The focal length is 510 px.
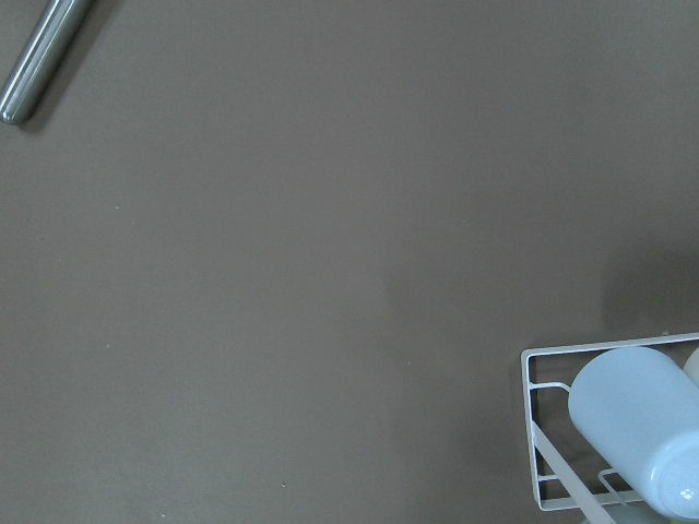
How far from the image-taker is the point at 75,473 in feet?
1.456

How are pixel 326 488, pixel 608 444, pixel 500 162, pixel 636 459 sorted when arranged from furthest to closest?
1. pixel 326 488
2. pixel 500 162
3. pixel 608 444
4. pixel 636 459

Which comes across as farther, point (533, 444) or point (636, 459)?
point (533, 444)

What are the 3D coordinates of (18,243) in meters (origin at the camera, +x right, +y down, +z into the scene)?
(-0.282, -0.018, 0.430)

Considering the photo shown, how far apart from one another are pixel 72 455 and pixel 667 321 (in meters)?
0.515

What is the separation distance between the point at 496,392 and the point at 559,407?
5.4cm

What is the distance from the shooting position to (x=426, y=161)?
16.09 inches

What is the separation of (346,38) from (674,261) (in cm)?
31.7

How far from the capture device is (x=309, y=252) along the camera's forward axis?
1.375ft

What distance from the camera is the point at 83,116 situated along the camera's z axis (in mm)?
419

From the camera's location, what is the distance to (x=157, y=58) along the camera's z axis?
0.412m

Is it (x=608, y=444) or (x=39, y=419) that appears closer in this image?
(x=608, y=444)

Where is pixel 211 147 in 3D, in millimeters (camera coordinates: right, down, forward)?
(-114, -96, 416)

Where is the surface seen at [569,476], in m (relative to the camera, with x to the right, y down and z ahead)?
(0.145, 0.140, 0.336)

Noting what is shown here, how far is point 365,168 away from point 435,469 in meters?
0.259

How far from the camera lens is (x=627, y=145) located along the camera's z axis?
1.314ft

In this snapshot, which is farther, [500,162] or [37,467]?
[37,467]

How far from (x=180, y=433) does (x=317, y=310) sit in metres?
0.160

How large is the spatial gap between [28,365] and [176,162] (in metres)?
0.219

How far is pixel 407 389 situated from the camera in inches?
16.72

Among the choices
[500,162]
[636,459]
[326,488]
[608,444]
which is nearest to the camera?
[636,459]

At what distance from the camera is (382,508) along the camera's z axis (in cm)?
43.4

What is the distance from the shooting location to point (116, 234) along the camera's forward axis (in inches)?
16.74
